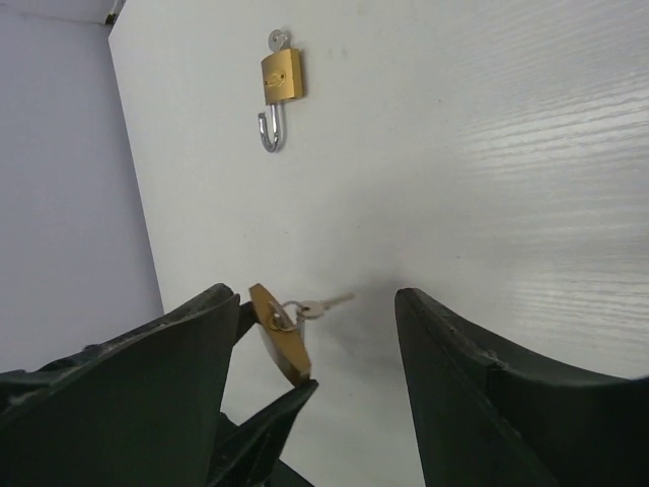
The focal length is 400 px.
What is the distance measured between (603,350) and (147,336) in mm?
216

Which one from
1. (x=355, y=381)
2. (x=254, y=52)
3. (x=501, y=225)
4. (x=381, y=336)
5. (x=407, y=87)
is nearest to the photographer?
(x=501, y=225)

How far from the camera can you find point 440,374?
0.323 feet

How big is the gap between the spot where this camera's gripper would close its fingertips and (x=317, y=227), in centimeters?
21.7

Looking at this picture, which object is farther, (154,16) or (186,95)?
(154,16)

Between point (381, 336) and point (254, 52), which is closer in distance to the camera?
point (381, 336)

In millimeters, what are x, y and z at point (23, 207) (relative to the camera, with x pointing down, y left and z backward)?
(-59, 537, -709)

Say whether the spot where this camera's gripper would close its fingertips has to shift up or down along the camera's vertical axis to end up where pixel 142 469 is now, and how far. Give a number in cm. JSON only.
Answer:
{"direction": "down", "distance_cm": 2.4}

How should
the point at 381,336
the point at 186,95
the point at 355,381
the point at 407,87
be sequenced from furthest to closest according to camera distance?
the point at 186,95 → the point at 355,381 → the point at 381,336 → the point at 407,87

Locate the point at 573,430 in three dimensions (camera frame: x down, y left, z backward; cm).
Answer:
(2.6, -3.5, -5.4)

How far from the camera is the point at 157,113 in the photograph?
0.632 meters

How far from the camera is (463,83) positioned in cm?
23.1

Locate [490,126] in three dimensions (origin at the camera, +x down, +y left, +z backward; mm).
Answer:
(-64, -95, -224)

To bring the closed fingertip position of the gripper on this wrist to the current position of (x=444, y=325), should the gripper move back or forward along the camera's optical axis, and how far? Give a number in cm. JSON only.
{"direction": "back", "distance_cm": 4.9}

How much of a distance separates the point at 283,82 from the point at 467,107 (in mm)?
169

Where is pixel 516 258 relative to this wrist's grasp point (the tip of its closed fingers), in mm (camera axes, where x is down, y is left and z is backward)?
(-8, -114, -77)

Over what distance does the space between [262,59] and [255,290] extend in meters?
0.238

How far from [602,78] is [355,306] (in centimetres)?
23.2

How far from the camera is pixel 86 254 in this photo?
769 millimetres

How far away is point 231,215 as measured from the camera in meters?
0.495

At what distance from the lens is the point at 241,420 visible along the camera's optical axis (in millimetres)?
600

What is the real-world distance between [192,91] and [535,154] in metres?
0.444

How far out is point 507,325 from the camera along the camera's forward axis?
23.8cm

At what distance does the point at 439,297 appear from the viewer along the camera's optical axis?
273 mm

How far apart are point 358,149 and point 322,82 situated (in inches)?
2.61

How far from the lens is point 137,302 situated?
2.708 feet

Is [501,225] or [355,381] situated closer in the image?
[501,225]
